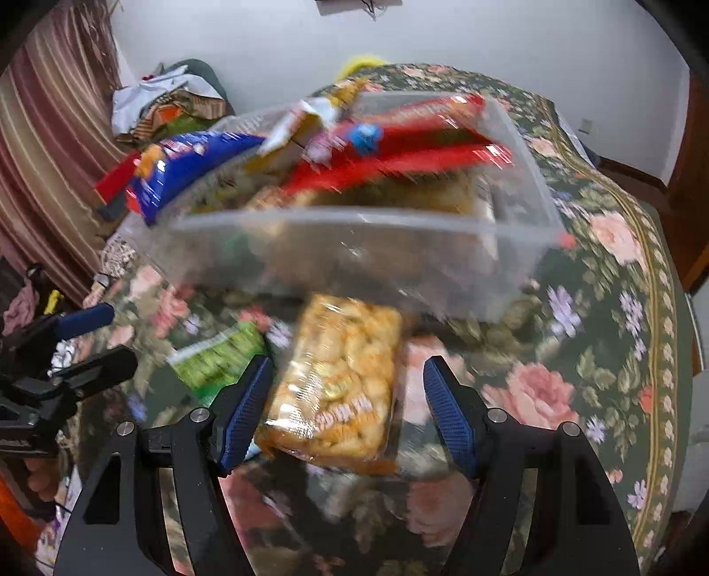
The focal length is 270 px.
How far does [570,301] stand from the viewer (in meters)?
0.12

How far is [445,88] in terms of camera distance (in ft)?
1.42

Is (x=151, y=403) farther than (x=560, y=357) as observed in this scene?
Yes

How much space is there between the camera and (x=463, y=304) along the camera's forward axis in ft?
0.42

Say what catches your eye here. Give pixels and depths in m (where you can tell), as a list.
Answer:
- red bag [399,146]: 0.089 m
- blue biscuit bag [186,164]: 0.128 m
- green pack [217,359]: 0.133 m
- clear plastic bin [355,257]
- orange snack pack [341,386]: 0.105 m
- striped curtain [44,146]

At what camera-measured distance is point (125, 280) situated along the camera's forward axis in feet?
0.76

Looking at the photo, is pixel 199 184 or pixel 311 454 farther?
pixel 199 184

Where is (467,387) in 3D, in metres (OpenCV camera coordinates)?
(0.043, 0.034, 0.088)

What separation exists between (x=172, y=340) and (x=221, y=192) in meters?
0.11

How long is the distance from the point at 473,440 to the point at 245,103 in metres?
1.89

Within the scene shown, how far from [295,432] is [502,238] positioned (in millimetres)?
103

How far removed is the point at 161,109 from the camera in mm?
980

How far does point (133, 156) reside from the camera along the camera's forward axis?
30.94 inches

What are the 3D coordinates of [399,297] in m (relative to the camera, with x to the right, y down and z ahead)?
(0.027, 0.002, 0.137)

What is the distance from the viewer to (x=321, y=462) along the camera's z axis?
0.10m

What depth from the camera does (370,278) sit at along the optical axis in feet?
0.42

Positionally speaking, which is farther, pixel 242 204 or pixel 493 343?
pixel 242 204

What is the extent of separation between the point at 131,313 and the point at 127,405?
0.09 meters
